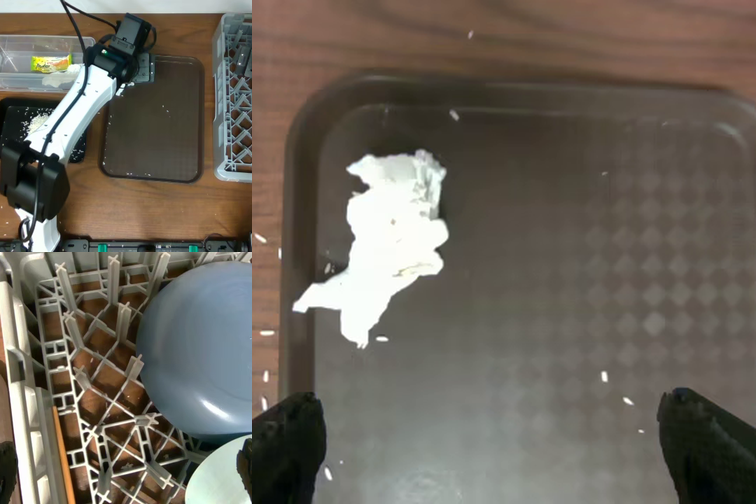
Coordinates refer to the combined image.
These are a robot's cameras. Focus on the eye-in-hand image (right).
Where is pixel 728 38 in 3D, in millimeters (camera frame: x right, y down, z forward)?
(150, -143, 307)

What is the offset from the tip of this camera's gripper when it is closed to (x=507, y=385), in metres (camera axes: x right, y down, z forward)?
(0.006, 0.043, 0.166)

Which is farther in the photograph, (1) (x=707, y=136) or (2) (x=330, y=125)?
(1) (x=707, y=136)

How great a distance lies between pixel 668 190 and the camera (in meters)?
0.29

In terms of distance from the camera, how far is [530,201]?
0.892ft

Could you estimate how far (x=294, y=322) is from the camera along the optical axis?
0.24 metres

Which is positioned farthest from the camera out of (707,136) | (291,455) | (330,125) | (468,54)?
(707,136)

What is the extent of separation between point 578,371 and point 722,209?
0.14 metres

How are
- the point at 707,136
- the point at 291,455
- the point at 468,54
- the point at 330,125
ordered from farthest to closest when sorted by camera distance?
1. the point at 707,136
2. the point at 468,54
3. the point at 330,125
4. the point at 291,455

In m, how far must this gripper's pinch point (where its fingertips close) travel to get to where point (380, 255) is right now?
0.15

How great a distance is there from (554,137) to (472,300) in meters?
0.11

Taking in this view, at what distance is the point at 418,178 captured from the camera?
0.23 metres

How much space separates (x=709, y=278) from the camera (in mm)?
289

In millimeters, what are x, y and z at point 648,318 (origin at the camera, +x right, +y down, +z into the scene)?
(88, 41, 279)

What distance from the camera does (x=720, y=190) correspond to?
11.62 inches

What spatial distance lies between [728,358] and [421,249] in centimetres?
20.2

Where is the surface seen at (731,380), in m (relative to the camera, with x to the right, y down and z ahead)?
(0.141, 0.080, 0.286)

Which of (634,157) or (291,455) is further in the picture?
(634,157)

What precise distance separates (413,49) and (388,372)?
7.43 inches

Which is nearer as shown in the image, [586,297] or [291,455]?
[291,455]

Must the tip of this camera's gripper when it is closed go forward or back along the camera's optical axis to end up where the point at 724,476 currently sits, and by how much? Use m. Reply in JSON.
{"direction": "back", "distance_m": 0.026}

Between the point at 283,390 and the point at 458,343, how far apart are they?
0.320 ft

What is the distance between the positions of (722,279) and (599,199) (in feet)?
0.31

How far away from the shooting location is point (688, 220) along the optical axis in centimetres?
29.0

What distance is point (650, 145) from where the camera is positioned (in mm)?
289

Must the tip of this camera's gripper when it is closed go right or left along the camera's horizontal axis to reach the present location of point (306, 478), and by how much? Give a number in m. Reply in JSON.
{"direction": "left", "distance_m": 0.035}

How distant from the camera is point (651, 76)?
11.61 inches
